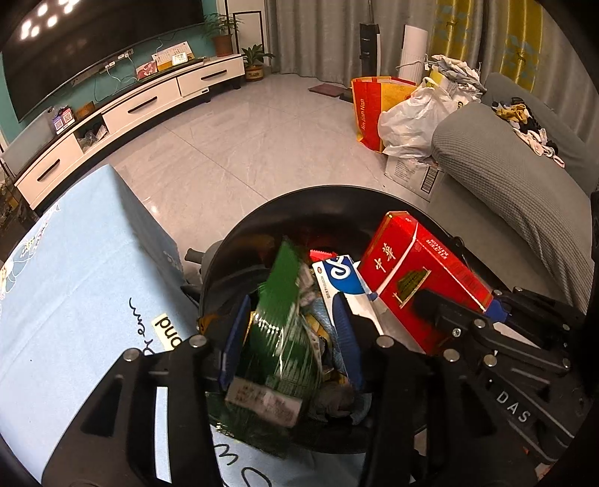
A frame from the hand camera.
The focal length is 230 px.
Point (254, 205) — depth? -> 31.7 in
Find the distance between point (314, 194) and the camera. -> 8.7 in
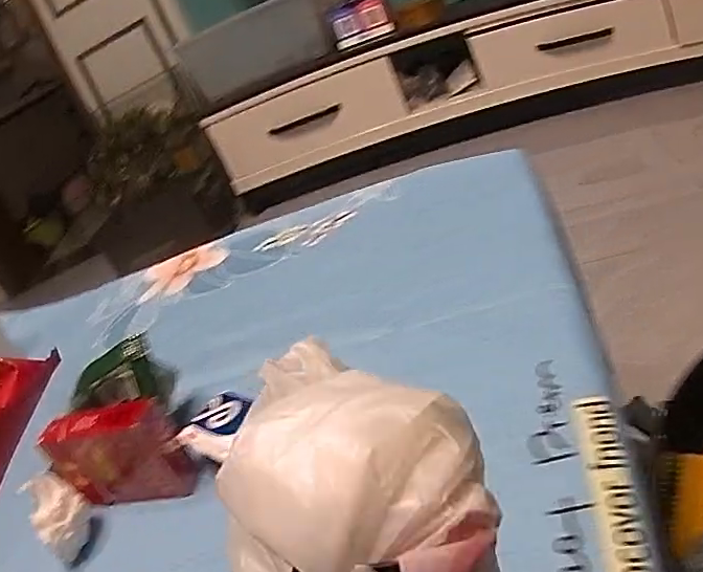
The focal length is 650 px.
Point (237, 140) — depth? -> 77.2 in
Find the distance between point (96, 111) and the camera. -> 89.6 in
